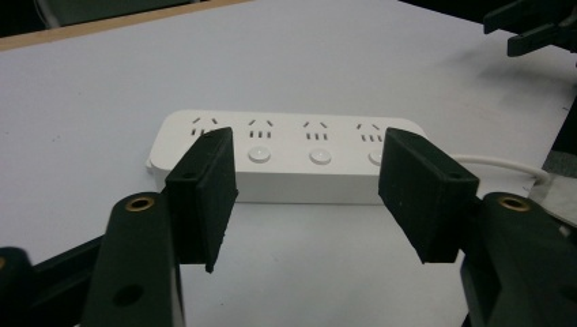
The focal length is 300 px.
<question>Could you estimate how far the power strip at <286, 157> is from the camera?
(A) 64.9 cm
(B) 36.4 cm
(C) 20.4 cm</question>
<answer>C</answer>
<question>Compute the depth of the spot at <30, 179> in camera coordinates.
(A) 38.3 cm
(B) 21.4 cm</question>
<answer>B</answer>
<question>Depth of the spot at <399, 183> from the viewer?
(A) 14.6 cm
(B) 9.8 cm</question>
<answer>B</answer>
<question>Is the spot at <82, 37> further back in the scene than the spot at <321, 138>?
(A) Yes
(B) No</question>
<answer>A</answer>
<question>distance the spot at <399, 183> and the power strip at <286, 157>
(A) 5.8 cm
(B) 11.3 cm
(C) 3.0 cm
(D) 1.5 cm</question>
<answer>B</answer>
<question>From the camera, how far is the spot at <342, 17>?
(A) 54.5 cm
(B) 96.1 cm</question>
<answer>A</answer>
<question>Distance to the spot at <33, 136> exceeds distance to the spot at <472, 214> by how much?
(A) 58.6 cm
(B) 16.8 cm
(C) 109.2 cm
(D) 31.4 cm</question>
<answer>B</answer>
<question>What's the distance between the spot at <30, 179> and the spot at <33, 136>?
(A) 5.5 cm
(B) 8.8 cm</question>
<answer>A</answer>
